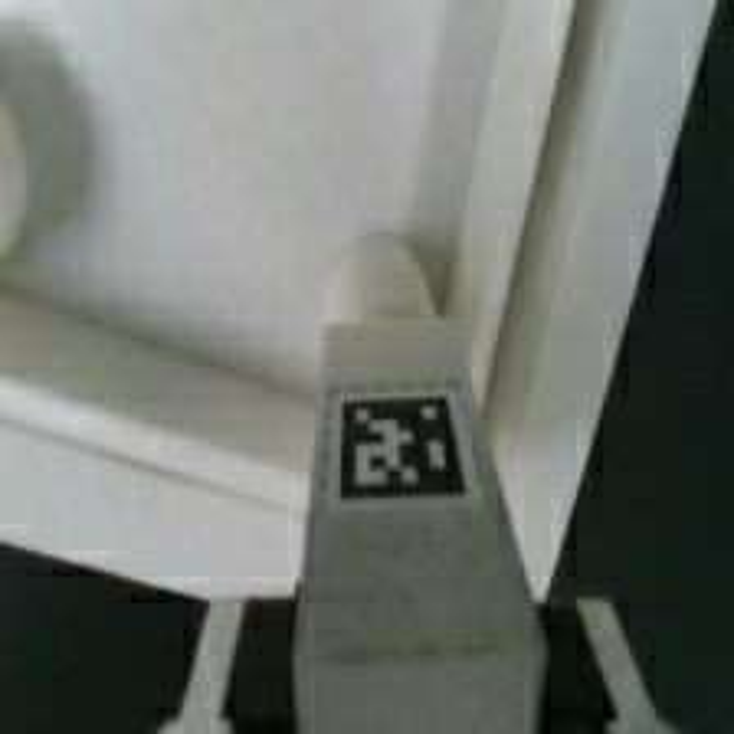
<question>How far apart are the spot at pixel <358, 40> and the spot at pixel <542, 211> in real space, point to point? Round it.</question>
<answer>Just about 5 centimeters.</answer>
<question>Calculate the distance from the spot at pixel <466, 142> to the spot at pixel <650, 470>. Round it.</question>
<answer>Best guess: 9 centimeters.</answer>
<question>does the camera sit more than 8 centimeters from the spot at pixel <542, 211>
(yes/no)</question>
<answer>Yes</answer>
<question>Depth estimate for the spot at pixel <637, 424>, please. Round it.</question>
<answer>It's 17 centimeters away.</answer>
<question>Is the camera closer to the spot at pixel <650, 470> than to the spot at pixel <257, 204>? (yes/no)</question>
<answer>No</answer>
